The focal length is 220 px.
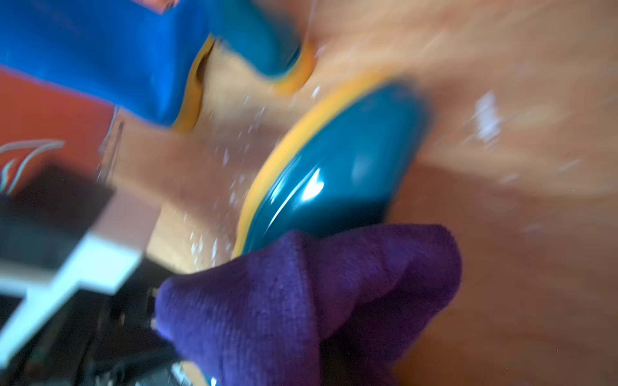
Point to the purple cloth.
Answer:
(294, 301)

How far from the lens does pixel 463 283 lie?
0.130 meters

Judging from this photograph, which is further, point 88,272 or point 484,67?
point 484,67

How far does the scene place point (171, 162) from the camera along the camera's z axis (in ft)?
1.165

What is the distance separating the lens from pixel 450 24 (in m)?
0.162

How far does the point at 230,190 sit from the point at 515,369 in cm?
26.3

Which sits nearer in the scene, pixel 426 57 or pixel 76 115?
pixel 426 57

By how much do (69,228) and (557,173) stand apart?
0.236 metres

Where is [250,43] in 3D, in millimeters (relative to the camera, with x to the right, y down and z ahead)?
(-44, -115, 180)

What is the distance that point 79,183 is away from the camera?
93 mm

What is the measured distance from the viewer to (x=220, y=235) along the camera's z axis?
25.5 cm

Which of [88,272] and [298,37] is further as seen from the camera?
[298,37]

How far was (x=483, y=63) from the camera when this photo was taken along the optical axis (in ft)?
0.479

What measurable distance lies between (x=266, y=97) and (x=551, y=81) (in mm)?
235

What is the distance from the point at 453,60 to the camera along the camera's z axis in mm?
157

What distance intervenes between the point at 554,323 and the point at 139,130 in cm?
61.5

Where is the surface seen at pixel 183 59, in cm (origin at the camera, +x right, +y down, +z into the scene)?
(-16.8, -17.2, 30.3)

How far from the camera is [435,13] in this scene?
170 millimetres
